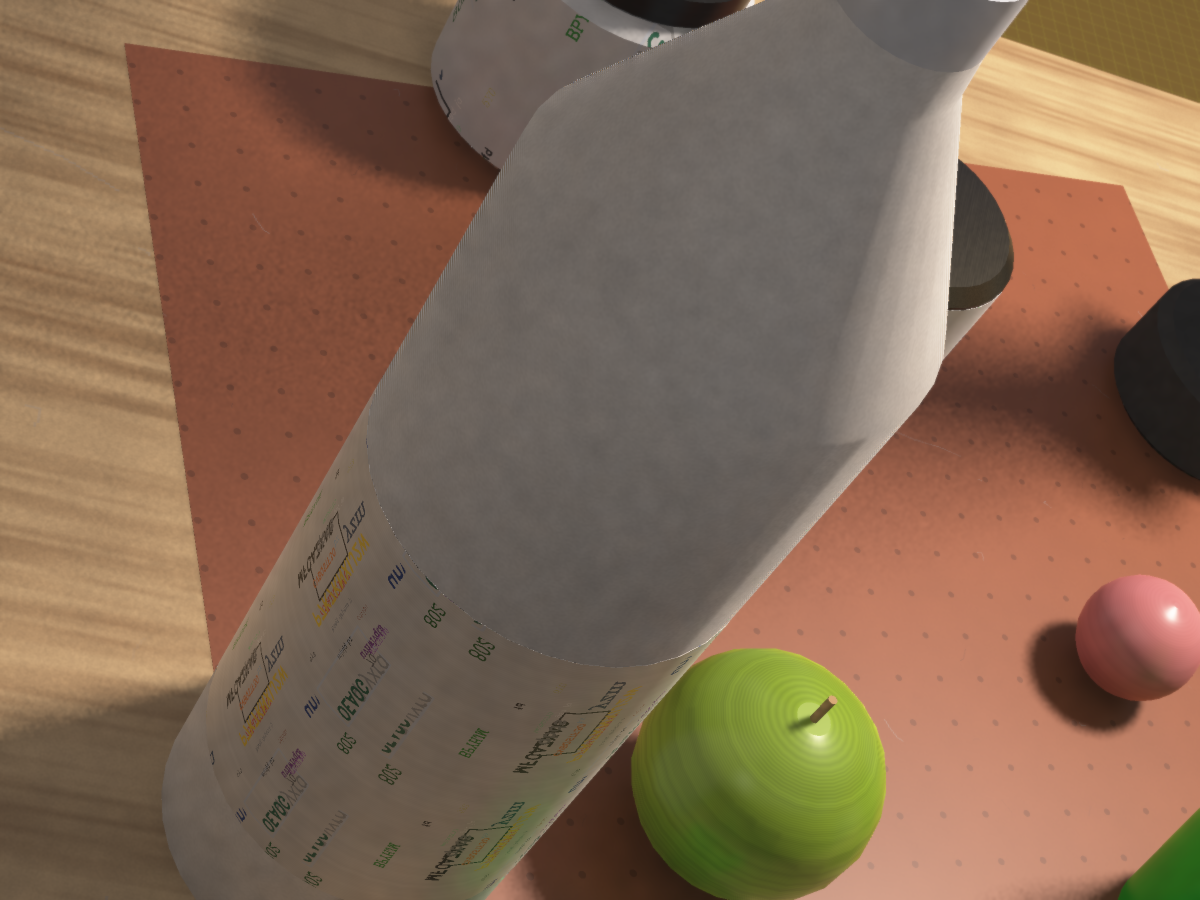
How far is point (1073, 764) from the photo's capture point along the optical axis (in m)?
0.696

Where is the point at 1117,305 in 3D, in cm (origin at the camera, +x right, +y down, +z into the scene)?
(19.4, -5.4, 84.1)

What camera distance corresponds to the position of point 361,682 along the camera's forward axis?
0.465m

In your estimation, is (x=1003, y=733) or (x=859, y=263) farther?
(x=1003, y=733)

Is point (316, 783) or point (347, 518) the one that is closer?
point (347, 518)

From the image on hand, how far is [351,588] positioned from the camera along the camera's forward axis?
456 millimetres

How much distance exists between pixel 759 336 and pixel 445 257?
0.346 meters

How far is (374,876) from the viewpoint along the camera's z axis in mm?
509

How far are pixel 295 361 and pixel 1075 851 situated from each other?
275mm

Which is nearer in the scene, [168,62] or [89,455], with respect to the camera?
[89,455]

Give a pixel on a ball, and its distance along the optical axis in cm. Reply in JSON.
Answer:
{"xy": [1139, 637], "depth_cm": 69.2}

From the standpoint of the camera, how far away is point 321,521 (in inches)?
18.48

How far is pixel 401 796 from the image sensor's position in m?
0.483

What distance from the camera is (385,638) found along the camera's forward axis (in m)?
0.453

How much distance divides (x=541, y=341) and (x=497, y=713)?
9.8 cm

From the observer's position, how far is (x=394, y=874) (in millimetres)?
508

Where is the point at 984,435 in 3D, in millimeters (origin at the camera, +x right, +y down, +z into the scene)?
(131, -5, 768)

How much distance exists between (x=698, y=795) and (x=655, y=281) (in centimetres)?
23.0
